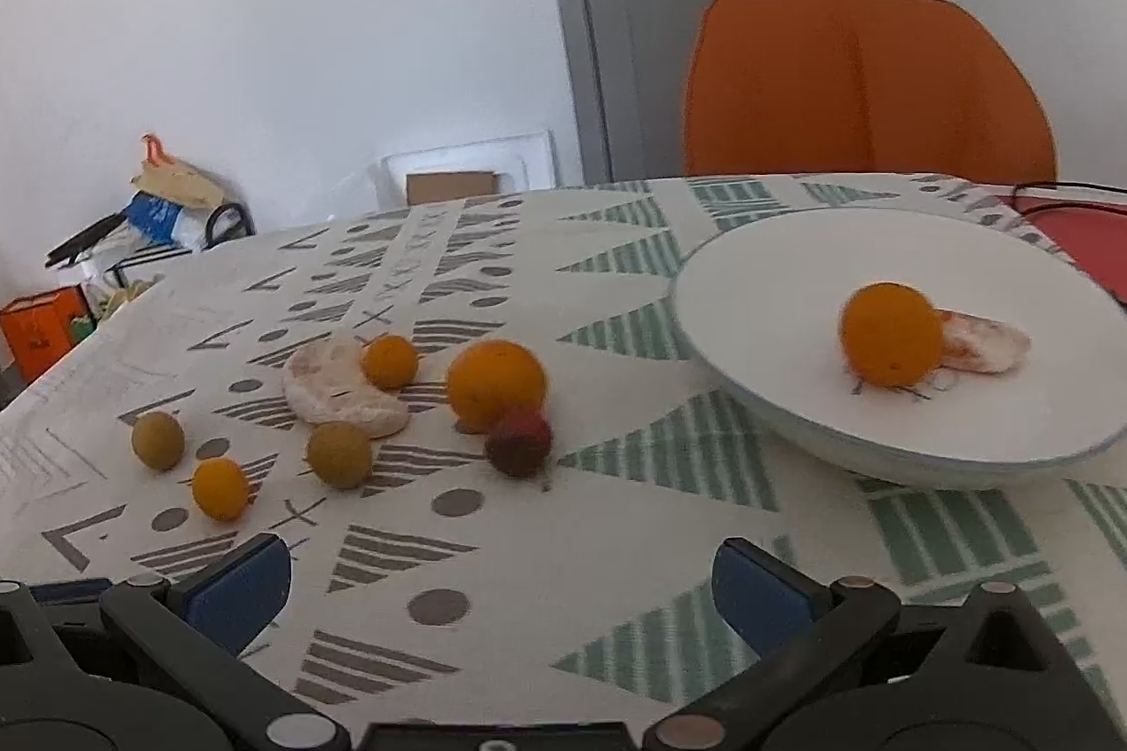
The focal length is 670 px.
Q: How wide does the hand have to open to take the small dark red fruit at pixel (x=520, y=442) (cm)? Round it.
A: around 2 cm
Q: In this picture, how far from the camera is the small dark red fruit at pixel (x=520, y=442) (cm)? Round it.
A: around 23 cm
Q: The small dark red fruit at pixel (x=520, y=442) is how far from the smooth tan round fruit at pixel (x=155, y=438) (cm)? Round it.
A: around 17 cm
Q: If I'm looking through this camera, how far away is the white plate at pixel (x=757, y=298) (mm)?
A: around 275 mm
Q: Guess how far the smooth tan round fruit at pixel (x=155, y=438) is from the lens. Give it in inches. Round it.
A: around 11 in
